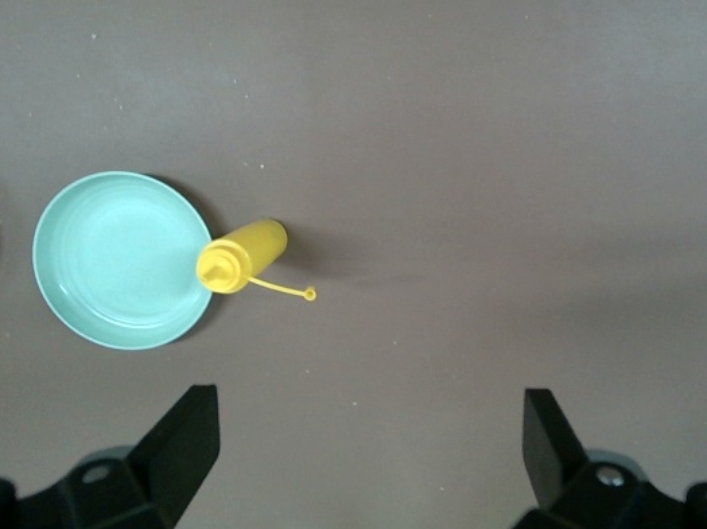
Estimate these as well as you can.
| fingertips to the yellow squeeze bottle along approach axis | 27.5 cm. |
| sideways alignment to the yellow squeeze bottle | Left 13.1 cm. |
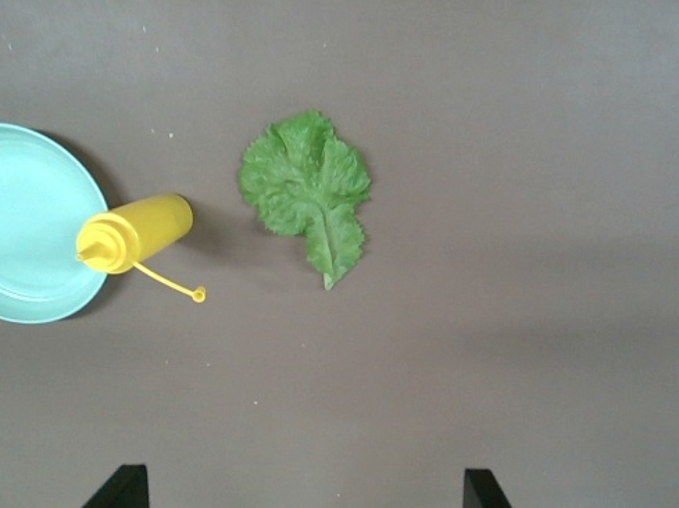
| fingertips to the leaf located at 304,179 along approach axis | 36.6 cm. |
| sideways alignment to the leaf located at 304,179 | Left 2.5 cm. |
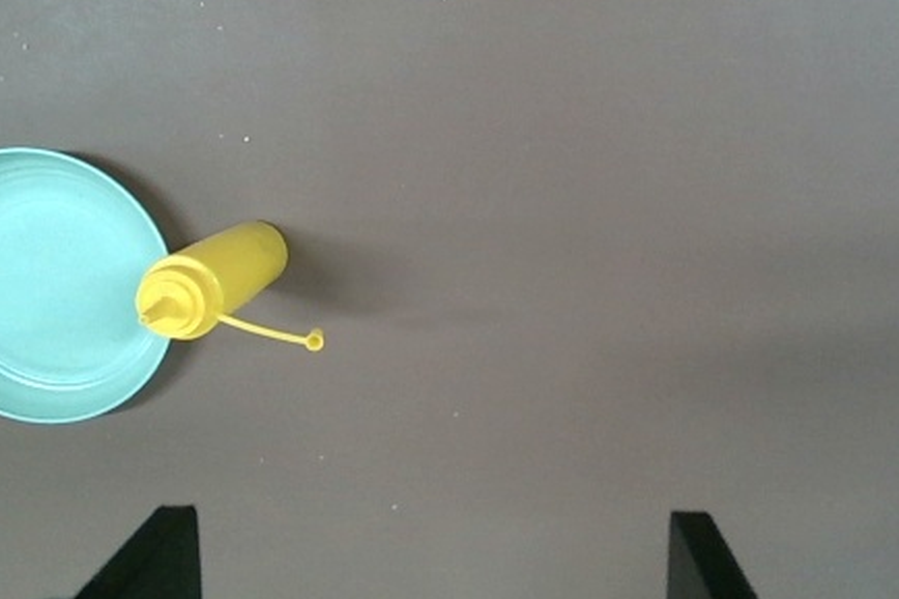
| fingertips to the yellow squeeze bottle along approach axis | 26.3 cm. |
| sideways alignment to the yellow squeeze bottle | Left 14.7 cm. |
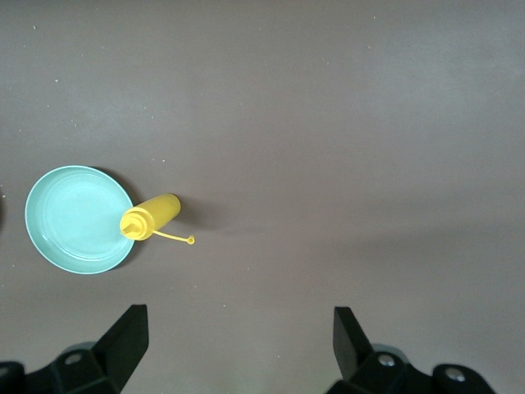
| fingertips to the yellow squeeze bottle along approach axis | 26.3 cm. |
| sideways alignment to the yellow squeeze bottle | Left 15.1 cm. |
